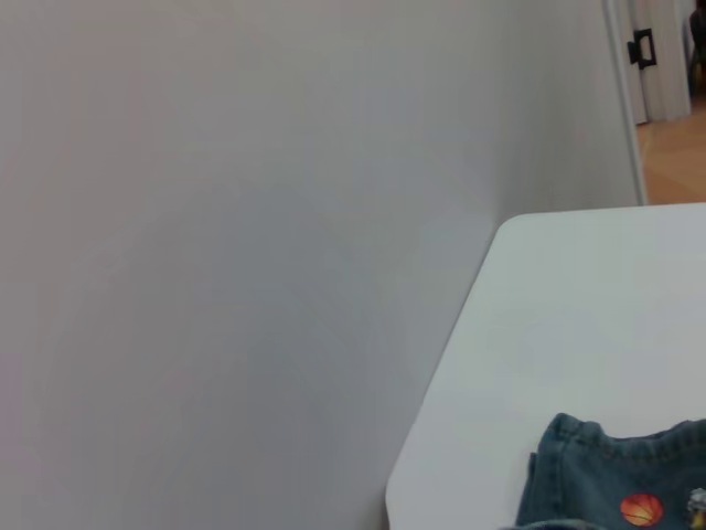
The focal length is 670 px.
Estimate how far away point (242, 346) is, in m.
0.435
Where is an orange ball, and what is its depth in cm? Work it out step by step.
Location: (640, 509)
Edges: (623, 512), (663, 508)
Size in pixels = √((663 − 623)² + (512 − 508)²) = 40 px
Real size ≈ 2.7 cm
Distance = focal length × real size ÷ size in pixels = 670 × 2.7 ÷ 40 = 45.2 cm
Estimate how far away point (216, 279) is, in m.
0.413
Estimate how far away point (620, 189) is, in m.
1.410
